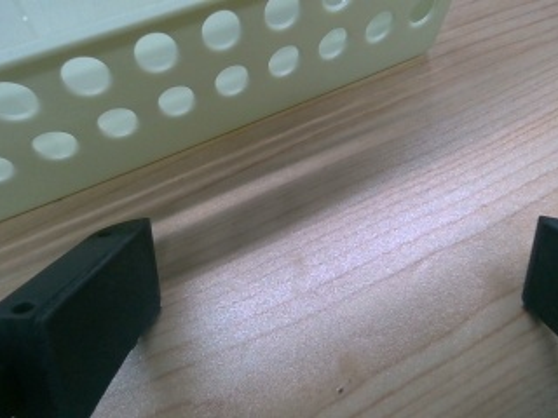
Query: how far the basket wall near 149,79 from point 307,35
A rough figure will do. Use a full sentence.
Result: Between the basket wall near 149,79 and point 307,35, the distance is 4 centimetres.
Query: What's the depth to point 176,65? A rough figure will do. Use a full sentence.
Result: The camera is separated from point 176,65 by 9 centimetres.
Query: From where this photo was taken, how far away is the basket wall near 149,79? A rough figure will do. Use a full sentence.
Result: In camera coordinates, the basket wall near 149,79 has a depth of 9 centimetres.
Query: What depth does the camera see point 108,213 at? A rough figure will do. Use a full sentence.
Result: Point 108,213 appears at a camera distance of 11 centimetres.
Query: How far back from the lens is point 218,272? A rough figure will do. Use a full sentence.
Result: From where the picture was taken, point 218,272 is about 10 centimetres away.
